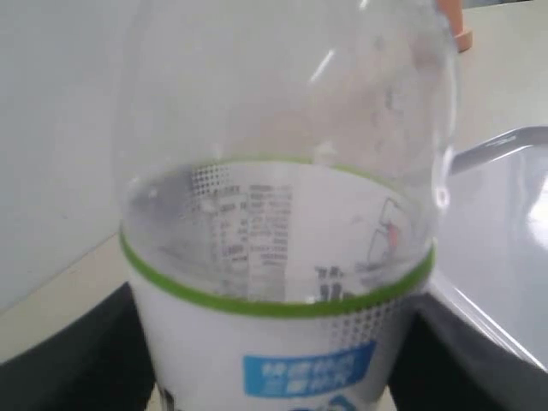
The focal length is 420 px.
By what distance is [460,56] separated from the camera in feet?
1.94

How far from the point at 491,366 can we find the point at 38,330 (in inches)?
12.42

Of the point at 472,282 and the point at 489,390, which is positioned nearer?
the point at 489,390

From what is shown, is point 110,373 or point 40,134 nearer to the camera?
point 110,373

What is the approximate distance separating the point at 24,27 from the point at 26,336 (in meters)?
0.23

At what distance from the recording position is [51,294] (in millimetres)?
337

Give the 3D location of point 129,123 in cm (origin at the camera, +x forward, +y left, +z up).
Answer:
(39.1, 13.2, 5.8)

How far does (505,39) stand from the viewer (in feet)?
1.97

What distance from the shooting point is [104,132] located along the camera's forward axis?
1.251 ft

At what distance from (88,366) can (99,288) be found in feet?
0.92

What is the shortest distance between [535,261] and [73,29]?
0.37 m

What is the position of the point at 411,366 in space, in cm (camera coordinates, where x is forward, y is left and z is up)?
(9.1, -3.0, -3.9)

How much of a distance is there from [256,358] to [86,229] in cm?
35.2

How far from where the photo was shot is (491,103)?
0.44 metres

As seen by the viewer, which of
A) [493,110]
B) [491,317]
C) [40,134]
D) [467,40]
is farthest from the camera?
[467,40]

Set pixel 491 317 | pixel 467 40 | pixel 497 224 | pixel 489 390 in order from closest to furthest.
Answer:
pixel 489 390 < pixel 491 317 < pixel 497 224 < pixel 467 40

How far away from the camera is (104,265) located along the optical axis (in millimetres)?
355

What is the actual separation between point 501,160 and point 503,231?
0.09 m

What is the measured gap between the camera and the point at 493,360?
7.2 centimetres

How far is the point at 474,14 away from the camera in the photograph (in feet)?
2.53

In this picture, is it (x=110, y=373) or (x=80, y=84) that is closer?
(x=110, y=373)

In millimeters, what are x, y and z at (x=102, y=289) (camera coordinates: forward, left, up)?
(325, 130, -79)

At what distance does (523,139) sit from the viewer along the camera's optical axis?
0.35m
